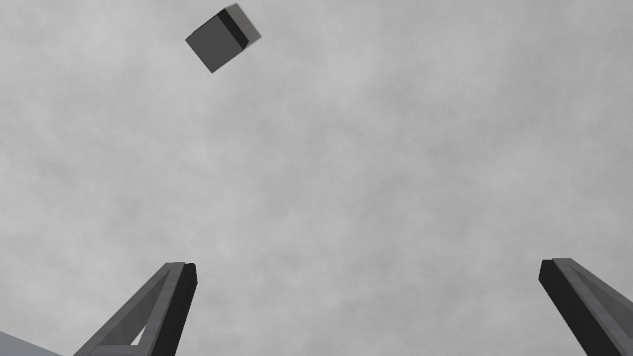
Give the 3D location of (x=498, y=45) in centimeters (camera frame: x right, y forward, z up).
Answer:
(10.7, 31.2, 7.7)

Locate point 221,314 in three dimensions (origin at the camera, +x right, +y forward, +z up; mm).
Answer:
(-73, 410, -105)

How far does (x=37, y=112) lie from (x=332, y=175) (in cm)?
19.2

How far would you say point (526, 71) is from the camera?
1.045 ft

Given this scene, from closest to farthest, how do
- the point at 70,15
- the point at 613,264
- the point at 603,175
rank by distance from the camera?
1. the point at 70,15
2. the point at 603,175
3. the point at 613,264

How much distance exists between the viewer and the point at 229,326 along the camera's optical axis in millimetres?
415

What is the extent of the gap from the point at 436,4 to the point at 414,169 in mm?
104

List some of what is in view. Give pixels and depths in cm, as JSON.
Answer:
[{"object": "cube", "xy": [218, 41], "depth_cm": 29.1}]

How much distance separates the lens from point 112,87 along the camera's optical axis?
0.329 metres

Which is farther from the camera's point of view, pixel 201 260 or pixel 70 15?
pixel 201 260

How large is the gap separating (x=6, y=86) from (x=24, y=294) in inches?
6.53

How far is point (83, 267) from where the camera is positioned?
1.287ft

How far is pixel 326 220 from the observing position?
0.369m

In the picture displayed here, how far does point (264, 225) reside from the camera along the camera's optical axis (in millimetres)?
372

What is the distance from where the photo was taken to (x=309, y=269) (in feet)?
1.274

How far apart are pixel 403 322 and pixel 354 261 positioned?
0.226 feet

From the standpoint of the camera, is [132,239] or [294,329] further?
[294,329]

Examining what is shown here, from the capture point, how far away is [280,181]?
35.6cm
